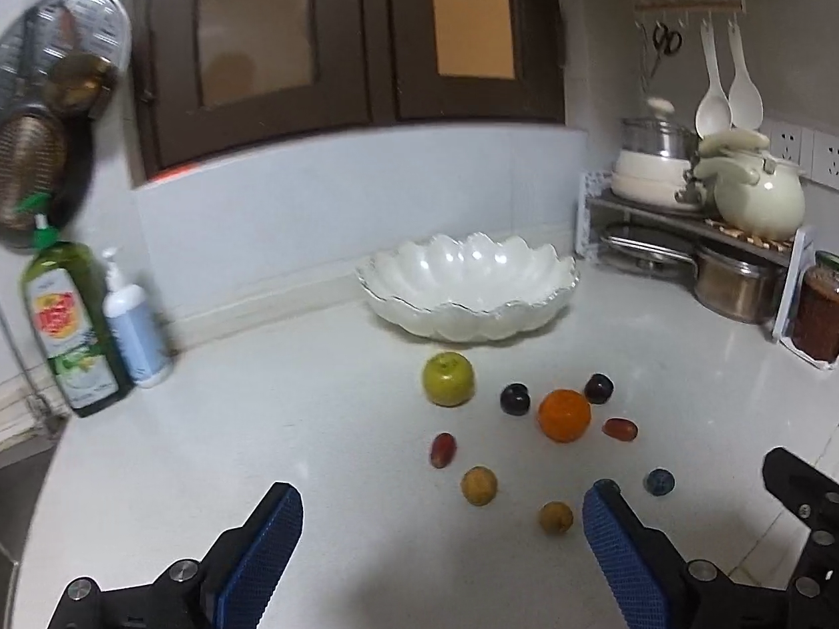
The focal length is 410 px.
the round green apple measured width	5 centimetres
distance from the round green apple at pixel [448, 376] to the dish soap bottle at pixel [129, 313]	39 centimetres
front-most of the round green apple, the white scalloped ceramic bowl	The round green apple
